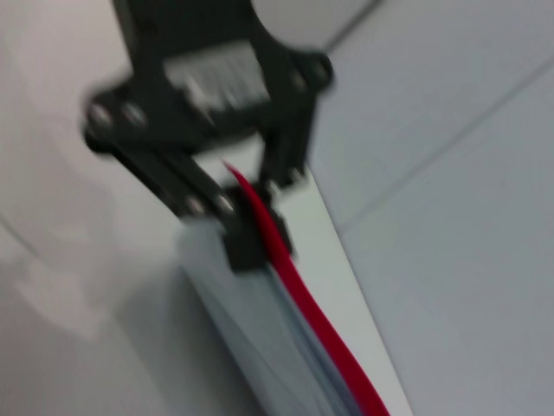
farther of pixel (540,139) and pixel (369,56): pixel (369,56)
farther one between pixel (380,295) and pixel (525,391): pixel (380,295)
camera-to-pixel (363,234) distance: 66.6cm
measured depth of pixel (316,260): 58.6cm
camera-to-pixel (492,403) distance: 52.2cm
